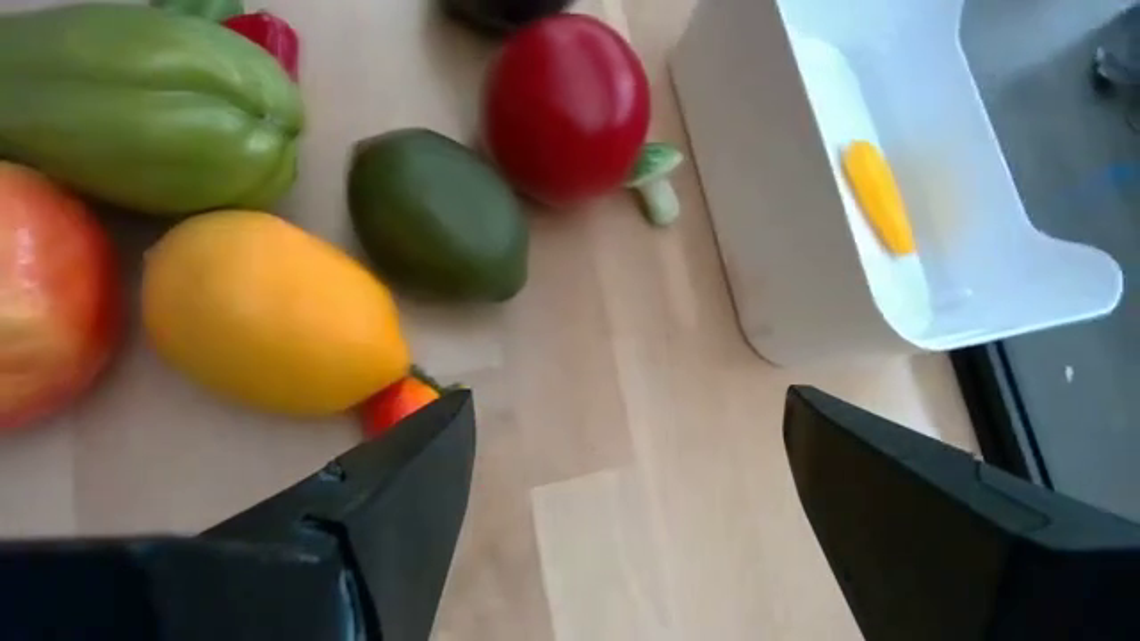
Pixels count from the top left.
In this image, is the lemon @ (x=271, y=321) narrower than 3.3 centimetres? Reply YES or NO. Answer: NO.
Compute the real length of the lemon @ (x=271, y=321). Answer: That's around 8 centimetres.
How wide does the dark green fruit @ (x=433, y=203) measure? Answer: Just about 6 centimetres.
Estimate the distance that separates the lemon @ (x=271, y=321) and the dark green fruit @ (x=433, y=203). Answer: It comes to 6 centimetres.
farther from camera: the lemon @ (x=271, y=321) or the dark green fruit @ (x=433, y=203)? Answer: The dark green fruit, I'd say.
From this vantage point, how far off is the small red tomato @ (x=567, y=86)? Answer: The depth is 21 centimetres.
